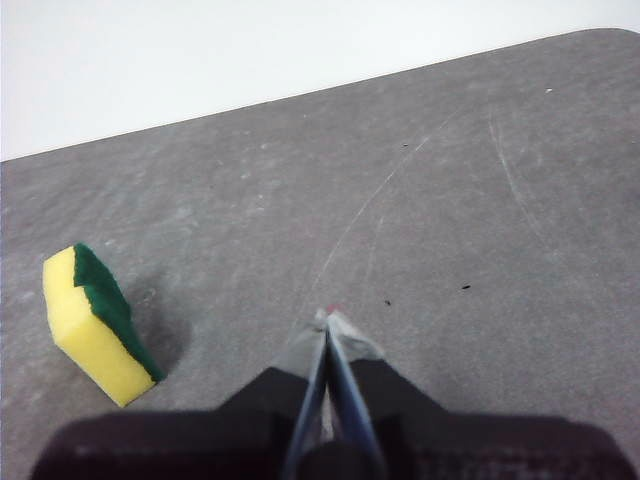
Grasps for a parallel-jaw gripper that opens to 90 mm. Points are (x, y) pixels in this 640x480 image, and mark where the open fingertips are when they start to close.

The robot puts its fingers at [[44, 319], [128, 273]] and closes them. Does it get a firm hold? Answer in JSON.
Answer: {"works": true}

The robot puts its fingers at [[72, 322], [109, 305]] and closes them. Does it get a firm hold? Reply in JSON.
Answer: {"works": false, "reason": "too_narrow"}

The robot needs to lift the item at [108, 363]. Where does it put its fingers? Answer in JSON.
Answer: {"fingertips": [[49, 340], [132, 298]]}

